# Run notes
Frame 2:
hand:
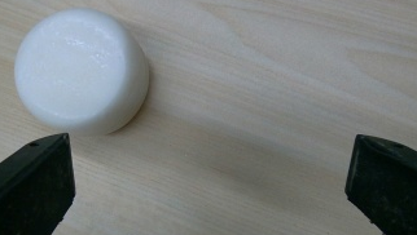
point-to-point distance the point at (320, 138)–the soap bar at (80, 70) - 13 centimetres
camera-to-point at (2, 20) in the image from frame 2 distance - 18 centimetres
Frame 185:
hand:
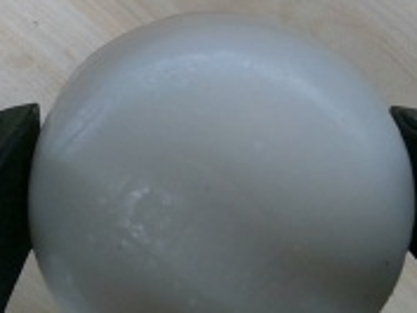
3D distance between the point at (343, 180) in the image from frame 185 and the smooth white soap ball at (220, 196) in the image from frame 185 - 2 centimetres
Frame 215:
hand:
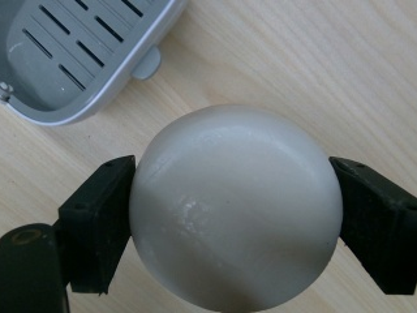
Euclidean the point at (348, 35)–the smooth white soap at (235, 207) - 17 centimetres
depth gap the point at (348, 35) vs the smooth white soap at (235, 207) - 11 centimetres
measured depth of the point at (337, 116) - 20 centimetres
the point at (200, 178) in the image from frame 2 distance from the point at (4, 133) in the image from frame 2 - 13 centimetres
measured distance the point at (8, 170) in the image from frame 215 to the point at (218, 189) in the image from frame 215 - 20 centimetres
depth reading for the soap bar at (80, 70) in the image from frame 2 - 14 centimetres
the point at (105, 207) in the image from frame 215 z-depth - 7 centimetres
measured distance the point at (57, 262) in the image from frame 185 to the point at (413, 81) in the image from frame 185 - 15 centimetres
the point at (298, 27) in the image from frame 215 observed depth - 19 centimetres
